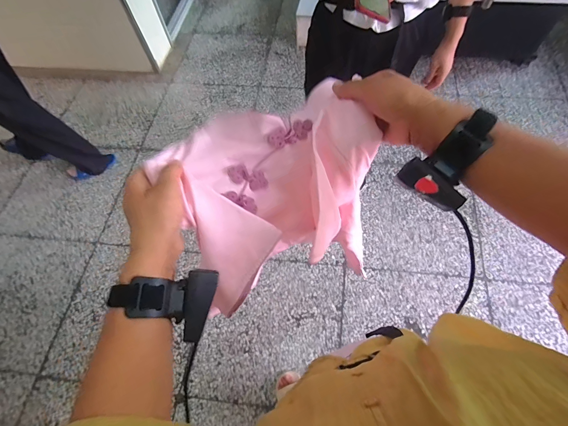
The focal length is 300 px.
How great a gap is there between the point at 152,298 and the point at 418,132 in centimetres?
31.1

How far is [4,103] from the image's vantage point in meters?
1.21

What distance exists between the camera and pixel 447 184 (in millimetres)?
318

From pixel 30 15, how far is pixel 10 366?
174.7cm

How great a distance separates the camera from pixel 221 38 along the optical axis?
215.5cm

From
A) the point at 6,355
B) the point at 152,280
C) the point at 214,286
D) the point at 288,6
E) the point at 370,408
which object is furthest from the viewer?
the point at 288,6

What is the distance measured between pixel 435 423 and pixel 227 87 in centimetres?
201.6

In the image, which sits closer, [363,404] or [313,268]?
[363,404]

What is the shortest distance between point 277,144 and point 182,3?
8.270 feet

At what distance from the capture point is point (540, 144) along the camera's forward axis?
0.864 feet

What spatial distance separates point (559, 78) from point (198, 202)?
7.780 feet

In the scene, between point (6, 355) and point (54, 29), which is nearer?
point (6, 355)

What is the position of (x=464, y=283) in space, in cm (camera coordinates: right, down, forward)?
(78.0, 30.5, 131.4)

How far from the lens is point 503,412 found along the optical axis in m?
0.19

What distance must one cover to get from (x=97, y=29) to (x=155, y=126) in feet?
2.28

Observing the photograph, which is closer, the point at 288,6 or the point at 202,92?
the point at 202,92

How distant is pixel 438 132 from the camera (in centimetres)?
30.6

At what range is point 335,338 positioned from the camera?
4.082ft

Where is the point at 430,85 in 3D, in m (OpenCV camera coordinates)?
(0.442, -0.384, 0.915)

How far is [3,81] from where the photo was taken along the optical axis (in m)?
1.21

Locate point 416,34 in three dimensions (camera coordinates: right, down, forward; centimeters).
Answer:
(35.6, -47.9, 81.8)

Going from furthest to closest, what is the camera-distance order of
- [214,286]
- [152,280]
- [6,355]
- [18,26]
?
1. [18,26]
2. [6,355]
3. [214,286]
4. [152,280]

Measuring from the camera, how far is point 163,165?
0.35m
